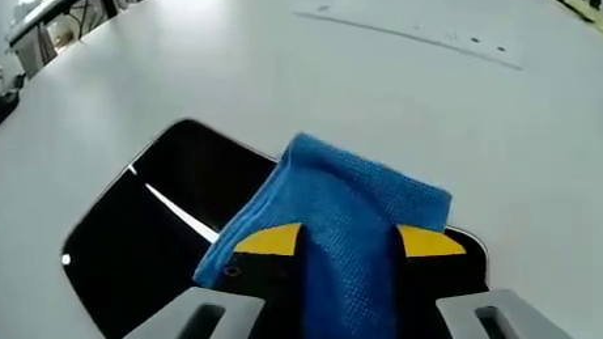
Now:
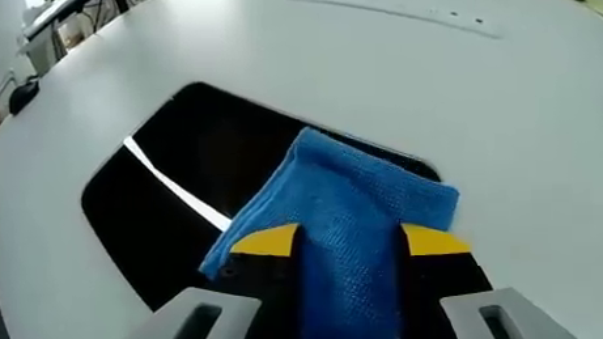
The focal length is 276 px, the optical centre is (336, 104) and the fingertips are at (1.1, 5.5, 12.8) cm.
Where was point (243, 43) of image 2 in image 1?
[237, 57]
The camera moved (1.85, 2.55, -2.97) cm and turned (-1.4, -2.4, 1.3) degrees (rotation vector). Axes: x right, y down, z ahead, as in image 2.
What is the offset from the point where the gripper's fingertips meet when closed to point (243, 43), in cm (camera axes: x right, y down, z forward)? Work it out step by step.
In image 1: (237, 57)
Lens distortion: too large to triangulate
Depth by eye ≈ 29.6 cm
Right of the camera ≈ -10.5 cm
Down from the camera ≈ -6.8 cm
Offset = (right, down, depth) − fingertips = (-10.5, -6.8, 29.6) − (1.1, 5.5, 12.8) = (-11.6, -12.3, 16.8) cm
Is that point where the fingertips would close? no
